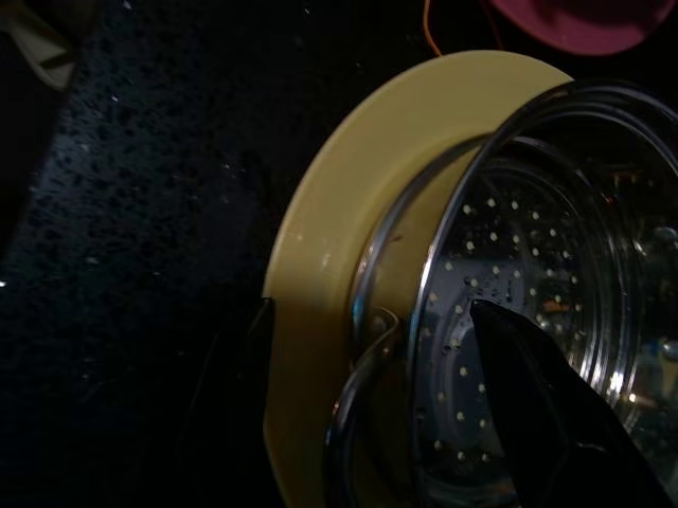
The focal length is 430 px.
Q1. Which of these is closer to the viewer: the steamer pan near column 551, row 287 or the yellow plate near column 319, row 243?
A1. yellow plate

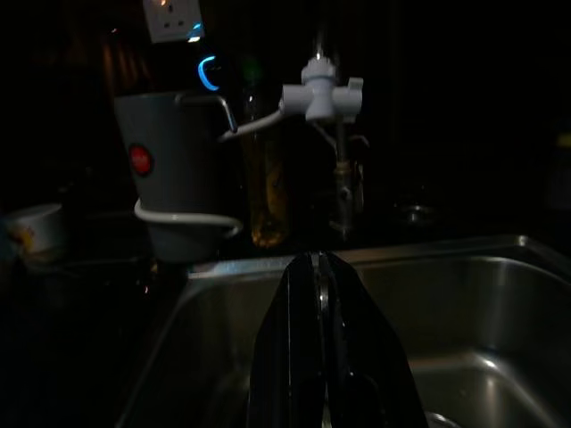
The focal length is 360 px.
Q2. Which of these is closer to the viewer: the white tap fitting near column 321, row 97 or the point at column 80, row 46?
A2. white tap fitting near column 321, row 97

